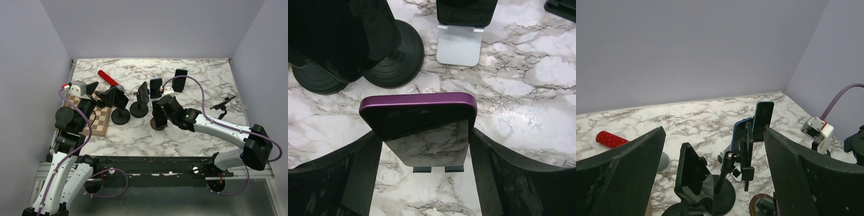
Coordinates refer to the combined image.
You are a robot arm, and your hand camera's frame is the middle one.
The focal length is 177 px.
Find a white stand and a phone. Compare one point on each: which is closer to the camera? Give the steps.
White stand: at (459, 45), depth ≈ 27.4 cm
Phone: at (418, 115), depth ≈ 11.0 cm
Depths: 11.0 < 27.4
Closer: phone
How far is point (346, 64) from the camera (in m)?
0.151
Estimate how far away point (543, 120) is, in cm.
26.3
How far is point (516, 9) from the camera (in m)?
0.274
